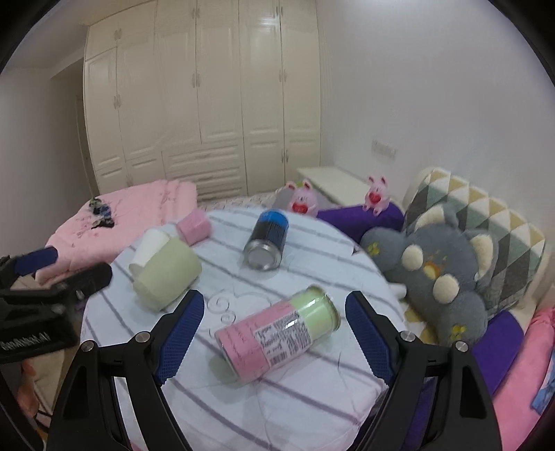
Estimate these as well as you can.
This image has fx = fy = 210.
Can you tell how far point column 322, row 176 is from the camera?
Answer:
~5.3 ft
For this image, determine the depth of point column 181, row 163.
Answer:
~5.9 ft
Can you measure point column 243, row 138 to point column 231, row 67?
Answer:
~2.4 ft
Identify whichever of point column 190, row 112 and point column 243, row 138 lies farther from the camera.
Answer:
point column 243, row 138
From the camera, how far is point column 110, row 144?
Answer:
~4.8 ft
How far off is point column 231, row 67 from whoever took this picture?
Answer:
~4.7 ft
